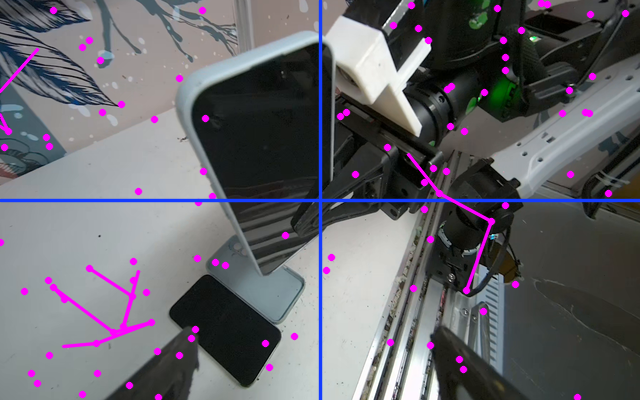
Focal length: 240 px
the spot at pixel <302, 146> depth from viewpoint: 130 millimeters
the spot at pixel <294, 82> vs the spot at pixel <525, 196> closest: The spot at pixel <294, 82>
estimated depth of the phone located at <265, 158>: 117 millimeters
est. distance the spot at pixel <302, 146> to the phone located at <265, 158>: 23 millimeters
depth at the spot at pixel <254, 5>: 725 millimeters
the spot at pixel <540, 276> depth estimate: 430 millimeters
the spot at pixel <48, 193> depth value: 440 millimeters
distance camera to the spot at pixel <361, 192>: 189 millimeters
